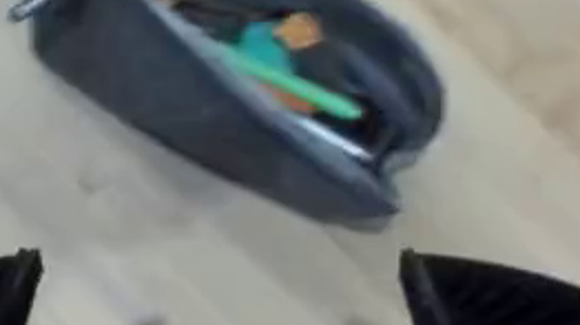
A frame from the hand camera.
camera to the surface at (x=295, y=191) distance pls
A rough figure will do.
447 millimeters
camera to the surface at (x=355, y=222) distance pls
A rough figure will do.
471 millimeters
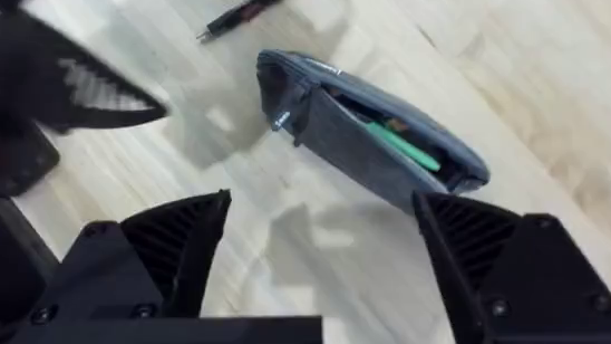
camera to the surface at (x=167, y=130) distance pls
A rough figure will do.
445 millimeters
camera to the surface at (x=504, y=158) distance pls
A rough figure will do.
413 millimeters
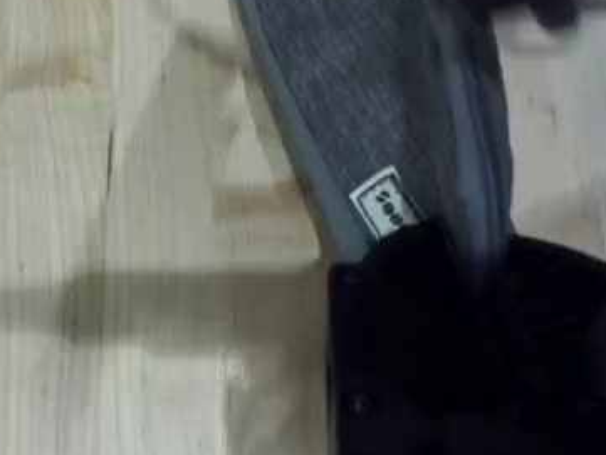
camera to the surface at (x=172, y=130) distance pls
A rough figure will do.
280 millimeters
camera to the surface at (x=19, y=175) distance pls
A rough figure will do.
268 millimeters
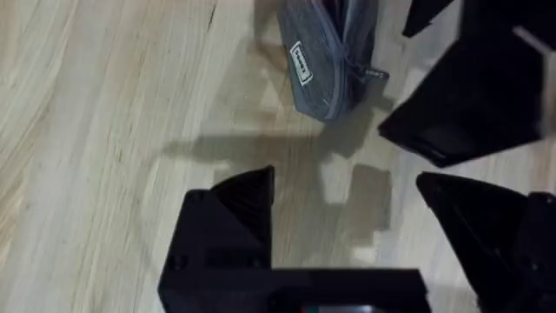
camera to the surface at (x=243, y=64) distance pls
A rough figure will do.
343 millimeters
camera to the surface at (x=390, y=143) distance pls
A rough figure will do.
347 millimeters
